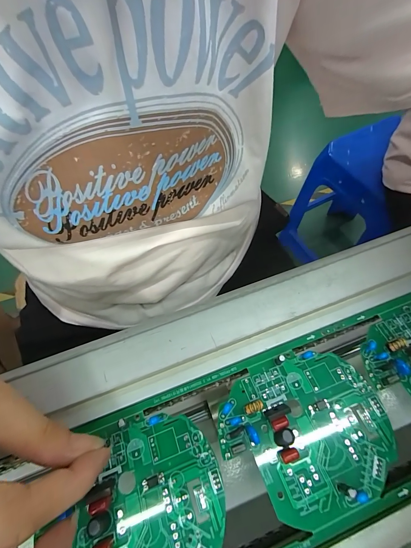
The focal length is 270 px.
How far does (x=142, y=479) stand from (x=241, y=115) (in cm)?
23.6

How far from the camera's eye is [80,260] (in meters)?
0.240

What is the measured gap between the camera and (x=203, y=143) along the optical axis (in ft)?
0.627

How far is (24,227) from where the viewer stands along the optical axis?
0.199 meters

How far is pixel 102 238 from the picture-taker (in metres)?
0.227

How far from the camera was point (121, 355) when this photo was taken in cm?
17.8

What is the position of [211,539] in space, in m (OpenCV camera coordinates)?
(0.003, 0.135, 0.138)

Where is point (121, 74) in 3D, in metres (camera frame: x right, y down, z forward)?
(-0.044, -0.103, 0.141)

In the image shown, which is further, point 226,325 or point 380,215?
point 380,215

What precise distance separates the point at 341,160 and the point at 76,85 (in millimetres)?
710

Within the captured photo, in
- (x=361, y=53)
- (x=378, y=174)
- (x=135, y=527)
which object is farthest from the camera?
(x=378, y=174)

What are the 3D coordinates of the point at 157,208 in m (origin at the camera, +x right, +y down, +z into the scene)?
(-0.037, -0.050, 0.208)

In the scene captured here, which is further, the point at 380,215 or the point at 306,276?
the point at 380,215

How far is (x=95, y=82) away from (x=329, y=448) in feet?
0.789

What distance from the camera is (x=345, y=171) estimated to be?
2.237 ft

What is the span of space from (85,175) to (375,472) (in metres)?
0.246

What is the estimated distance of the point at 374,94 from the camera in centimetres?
19.6

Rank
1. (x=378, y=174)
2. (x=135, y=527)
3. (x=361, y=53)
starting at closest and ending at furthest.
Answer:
(x=135, y=527), (x=361, y=53), (x=378, y=174)

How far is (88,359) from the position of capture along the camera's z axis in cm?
17.7

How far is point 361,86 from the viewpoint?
0.198 m

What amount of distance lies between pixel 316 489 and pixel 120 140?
0.226 m

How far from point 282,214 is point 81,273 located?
12.02 inches

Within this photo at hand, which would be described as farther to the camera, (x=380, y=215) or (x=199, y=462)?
(x=380, y=215)
